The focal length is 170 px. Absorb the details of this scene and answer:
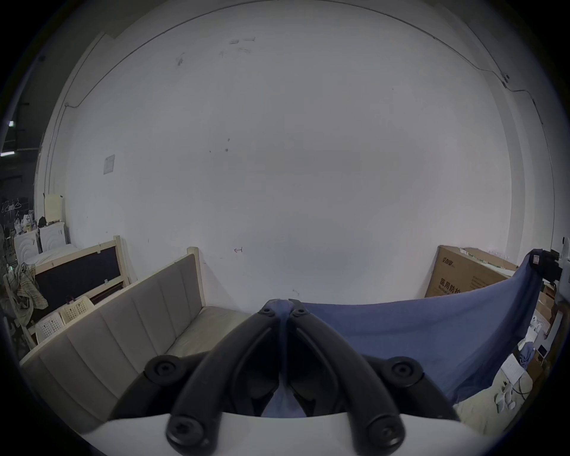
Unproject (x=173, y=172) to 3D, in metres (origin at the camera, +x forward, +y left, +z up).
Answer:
(0.864, 0.696, 0.346)

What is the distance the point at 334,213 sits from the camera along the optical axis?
2.733ft

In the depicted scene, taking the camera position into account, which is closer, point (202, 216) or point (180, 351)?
point (180, 351)

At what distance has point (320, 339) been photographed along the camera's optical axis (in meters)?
0.07

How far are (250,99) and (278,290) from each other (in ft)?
3.65

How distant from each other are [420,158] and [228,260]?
4.182 feet

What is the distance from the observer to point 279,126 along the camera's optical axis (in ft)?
2.55

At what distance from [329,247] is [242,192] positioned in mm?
536

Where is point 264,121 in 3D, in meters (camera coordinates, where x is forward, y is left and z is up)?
(0.778, 0.108, 0.571)

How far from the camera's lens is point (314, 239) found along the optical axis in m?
0.86

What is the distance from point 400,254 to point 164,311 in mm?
1263

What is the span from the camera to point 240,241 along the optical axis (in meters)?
0.90

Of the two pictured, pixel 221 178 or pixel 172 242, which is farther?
pixel 172 242

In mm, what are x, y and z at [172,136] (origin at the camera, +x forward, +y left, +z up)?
(826, 729, 599)

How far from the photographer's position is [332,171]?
797 millimetres

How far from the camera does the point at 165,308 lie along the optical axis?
22.83 inches

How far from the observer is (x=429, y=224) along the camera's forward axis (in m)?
0.79

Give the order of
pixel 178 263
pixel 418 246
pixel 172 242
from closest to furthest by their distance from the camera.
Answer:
pixel 178 263, pixel 418 246, pixel 172 242

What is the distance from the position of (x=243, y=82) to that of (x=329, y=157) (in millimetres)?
697

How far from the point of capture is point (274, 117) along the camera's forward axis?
77.1 cm

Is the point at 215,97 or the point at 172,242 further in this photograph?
the point at 172,242

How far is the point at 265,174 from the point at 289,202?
0.19 metres

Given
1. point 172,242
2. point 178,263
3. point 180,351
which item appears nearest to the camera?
point 180,351
